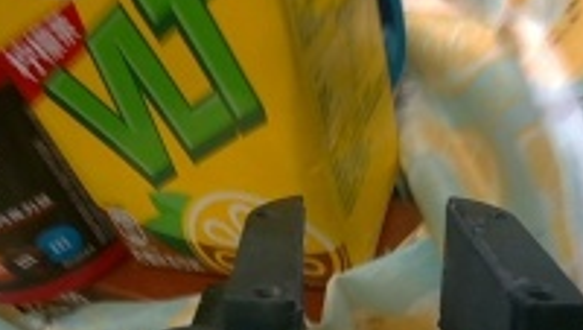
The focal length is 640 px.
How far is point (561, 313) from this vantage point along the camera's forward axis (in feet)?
0.23

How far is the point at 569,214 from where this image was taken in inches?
4.84

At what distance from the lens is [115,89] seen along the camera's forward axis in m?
0.12

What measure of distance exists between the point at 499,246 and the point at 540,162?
60 mm

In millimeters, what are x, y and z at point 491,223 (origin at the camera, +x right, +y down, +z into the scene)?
(29, 9, 91)

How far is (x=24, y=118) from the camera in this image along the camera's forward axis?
14.2 cm

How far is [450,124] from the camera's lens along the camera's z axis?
0.16 m

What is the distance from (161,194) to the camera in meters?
0.14

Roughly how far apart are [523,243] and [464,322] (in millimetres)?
14

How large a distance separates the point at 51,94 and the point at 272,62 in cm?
5.0

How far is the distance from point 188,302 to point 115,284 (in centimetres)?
2.5

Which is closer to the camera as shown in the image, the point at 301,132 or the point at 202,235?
the point at 301,132

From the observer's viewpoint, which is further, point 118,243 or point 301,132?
point 118,243

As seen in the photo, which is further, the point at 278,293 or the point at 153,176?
the point at 153,176

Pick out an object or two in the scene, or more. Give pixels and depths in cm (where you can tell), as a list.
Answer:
- cloth bag (491, 48)
- yellow carton (185, 36): 10.8 cm

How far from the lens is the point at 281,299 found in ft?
0.24

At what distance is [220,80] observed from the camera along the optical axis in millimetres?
112

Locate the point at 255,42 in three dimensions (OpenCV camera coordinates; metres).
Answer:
(-0.006, -0.020, 0.104)
